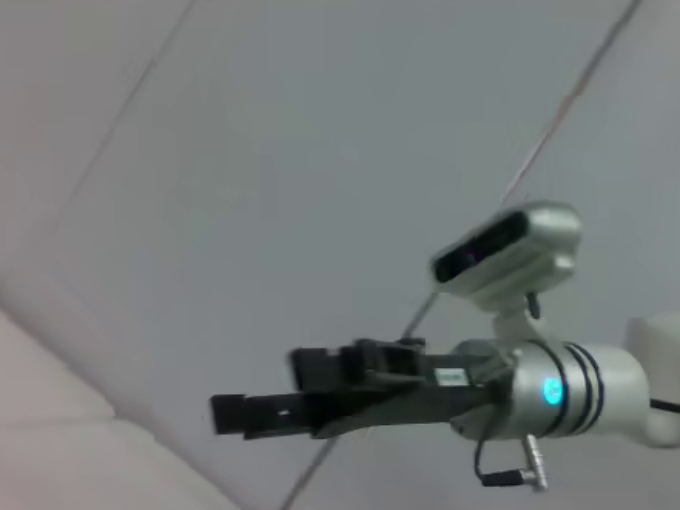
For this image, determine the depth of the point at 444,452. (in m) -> 0.833
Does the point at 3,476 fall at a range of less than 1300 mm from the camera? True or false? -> True
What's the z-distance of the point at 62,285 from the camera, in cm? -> 93.9
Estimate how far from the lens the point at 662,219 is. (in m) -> 0.810
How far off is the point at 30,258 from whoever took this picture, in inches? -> 37.5
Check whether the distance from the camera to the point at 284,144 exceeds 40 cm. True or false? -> True
